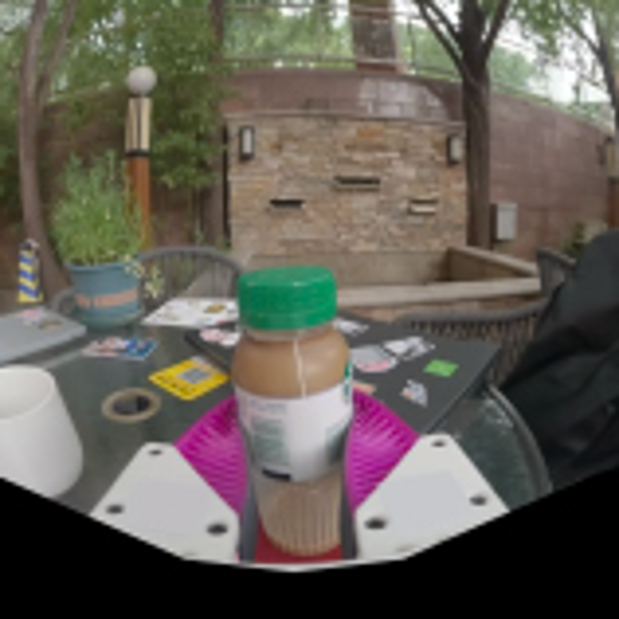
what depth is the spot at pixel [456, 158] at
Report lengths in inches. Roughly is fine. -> About 134 inches.
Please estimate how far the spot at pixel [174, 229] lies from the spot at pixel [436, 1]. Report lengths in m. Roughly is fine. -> About 4.24 meters.
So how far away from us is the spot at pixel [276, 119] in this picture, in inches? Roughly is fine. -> About 123 inches.
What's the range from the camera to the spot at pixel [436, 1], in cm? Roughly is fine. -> About 267 centimeters.
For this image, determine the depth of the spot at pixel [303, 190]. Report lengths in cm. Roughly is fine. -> About 336 centimeters.
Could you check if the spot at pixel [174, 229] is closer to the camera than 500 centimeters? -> Yes.
